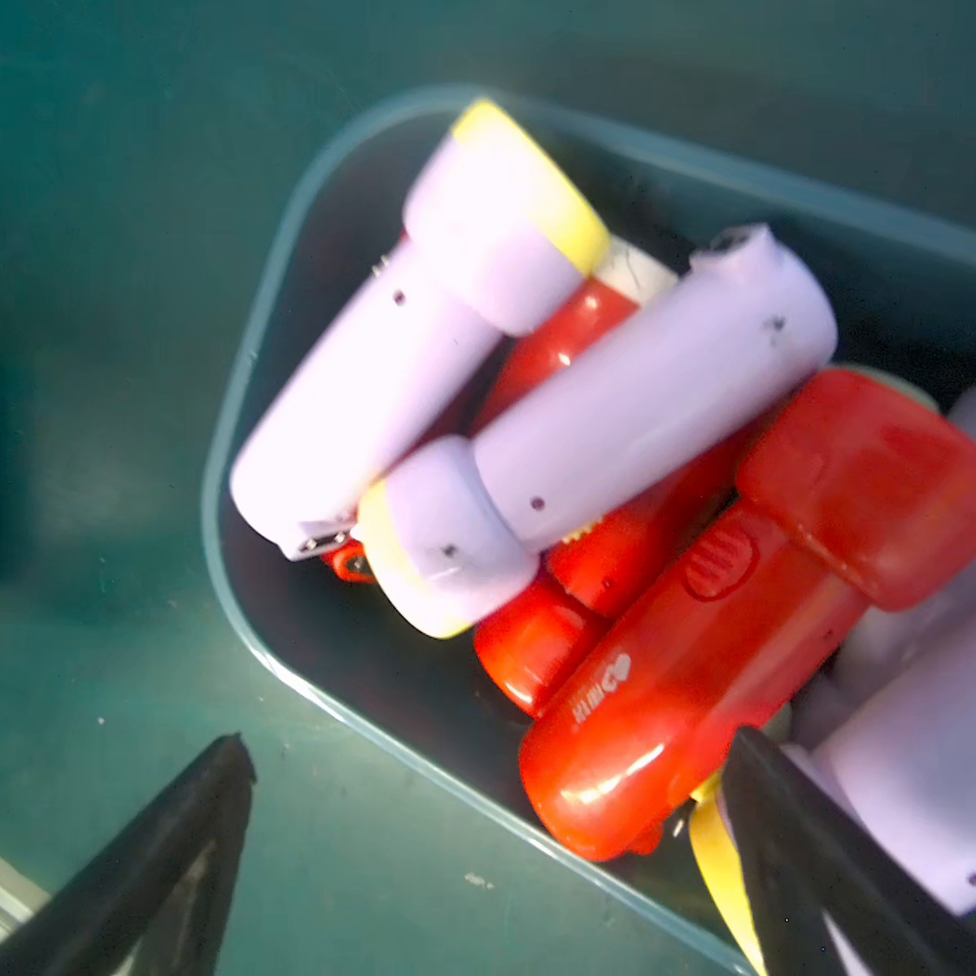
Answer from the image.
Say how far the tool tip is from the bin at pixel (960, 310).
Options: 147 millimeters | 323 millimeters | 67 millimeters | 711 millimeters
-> 147 millimeters
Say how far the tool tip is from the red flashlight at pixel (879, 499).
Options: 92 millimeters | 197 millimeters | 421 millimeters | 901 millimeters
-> 92 millimeters
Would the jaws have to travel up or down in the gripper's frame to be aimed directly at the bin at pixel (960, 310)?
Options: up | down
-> up
